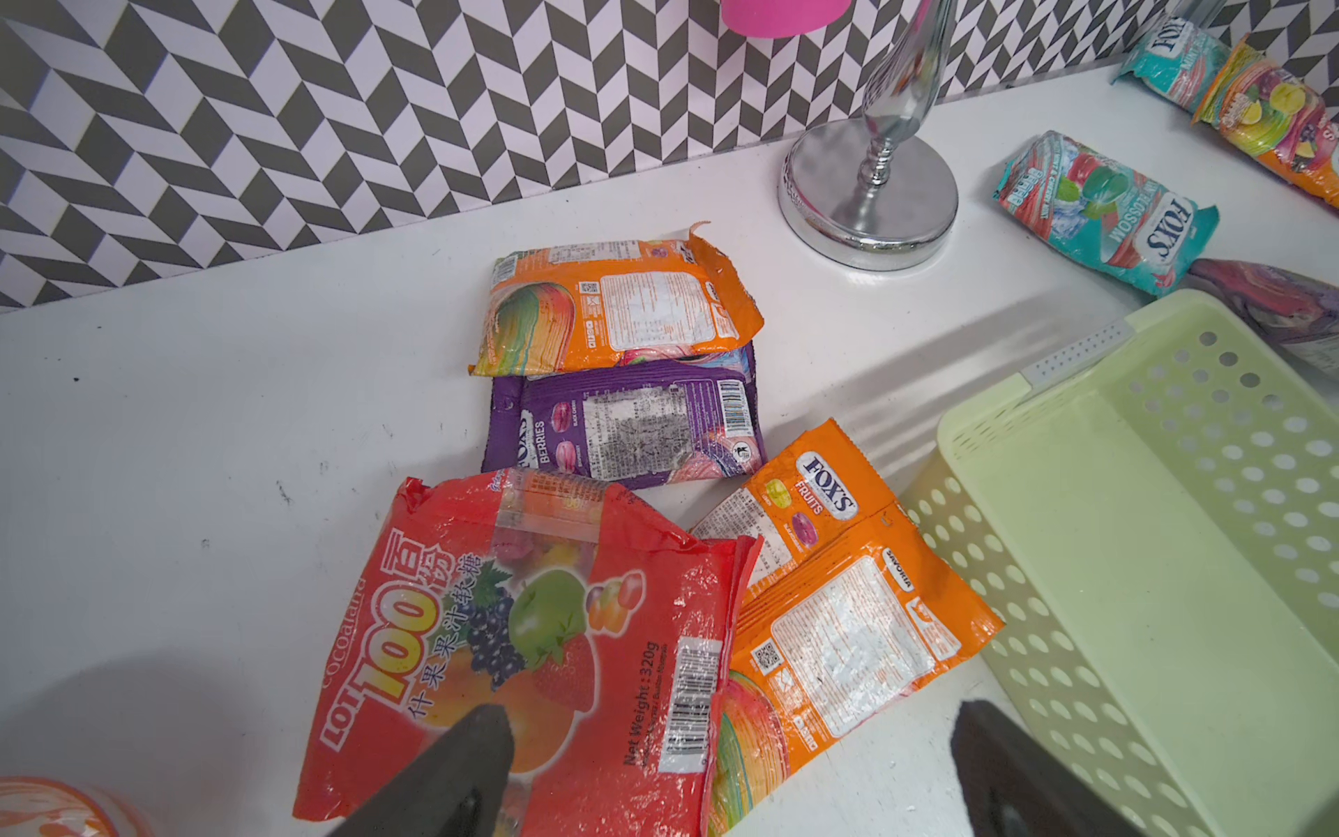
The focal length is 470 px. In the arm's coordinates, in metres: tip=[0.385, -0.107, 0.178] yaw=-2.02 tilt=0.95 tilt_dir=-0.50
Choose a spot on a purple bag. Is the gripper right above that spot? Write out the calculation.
Purple bag: at (623, 427)
Where the gripper would land: (689, 709)
Gap right in the picture ≈ -0.040 m
Gap up in the picture ≈ 0.137 m
Picture right, in the arm's axes = (cos(yaw), sin(yaw)) = (cos(-2.02), sin(-2.02)) = (-0.434, -0.901)
Picture up, in the arm's axes = (-sin(yaw), cos(yaw)) = (0.901, -0.434)
Move = gap right × picture right + gap up × picture up = -0.040 × (-0.434, -0.901) + 0.137 × (0.901, -0.434) = (0.141, -0.023) m
Goal = tip + move = (0.385, -0.107) + (0.141, -0.023) = (0.526, -0.130) m
Length of the move = √(0.141² + (-0.023)²) = 0.143 m
Lined up (within 0.02 m)? 0.143 ≥ 0.02, so no
